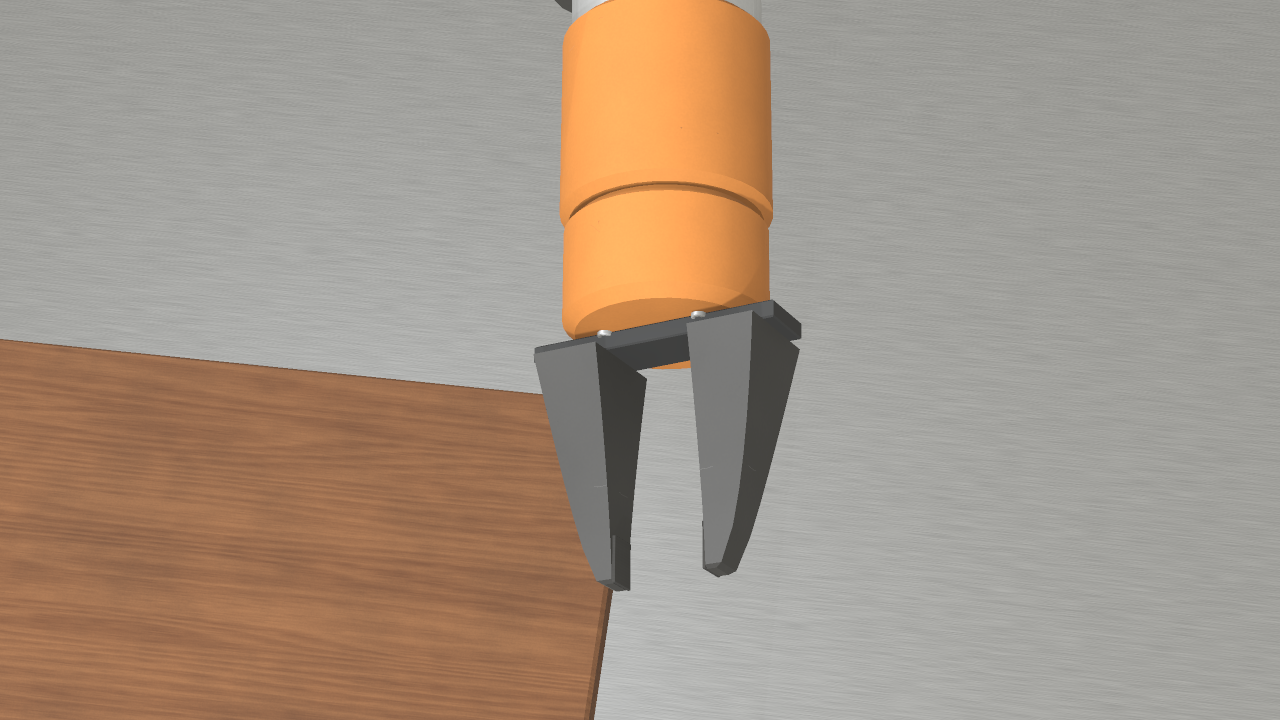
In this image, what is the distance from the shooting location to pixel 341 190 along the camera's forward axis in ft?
6.652

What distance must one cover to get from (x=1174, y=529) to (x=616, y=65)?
44.64 inches

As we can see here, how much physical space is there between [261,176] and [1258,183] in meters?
0.808

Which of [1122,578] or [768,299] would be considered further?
[1122,578]

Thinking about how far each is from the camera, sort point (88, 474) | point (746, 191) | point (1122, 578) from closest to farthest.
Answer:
point (746, 191) < point (88, 474) < point (1122, 578)

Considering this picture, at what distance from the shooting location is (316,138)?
80.95 inches

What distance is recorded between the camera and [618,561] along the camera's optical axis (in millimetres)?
788

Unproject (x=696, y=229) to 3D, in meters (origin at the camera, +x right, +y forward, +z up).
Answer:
(0.018, 0.791, 0.041)

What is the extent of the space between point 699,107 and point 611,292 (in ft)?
0.226

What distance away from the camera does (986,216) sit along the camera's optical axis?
6.581ft

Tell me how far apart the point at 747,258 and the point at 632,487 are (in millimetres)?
83

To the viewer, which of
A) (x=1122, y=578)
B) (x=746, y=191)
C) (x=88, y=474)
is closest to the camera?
(x=746, y=191)

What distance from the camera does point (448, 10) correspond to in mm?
2128

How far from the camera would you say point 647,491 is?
1874 millimetres

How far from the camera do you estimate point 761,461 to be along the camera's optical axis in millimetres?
783

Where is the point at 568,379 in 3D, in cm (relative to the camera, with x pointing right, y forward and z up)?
(-2.3, 80.6, -0.6)

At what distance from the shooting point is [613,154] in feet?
2.636

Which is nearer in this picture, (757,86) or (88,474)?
(757,86)

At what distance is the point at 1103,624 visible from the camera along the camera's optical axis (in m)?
1.810

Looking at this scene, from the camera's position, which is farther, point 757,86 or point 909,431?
point 909,431

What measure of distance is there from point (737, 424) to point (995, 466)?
1133 millimetres

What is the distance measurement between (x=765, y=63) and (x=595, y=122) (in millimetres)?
65

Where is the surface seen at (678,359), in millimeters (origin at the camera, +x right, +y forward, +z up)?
(13, 817, 0)
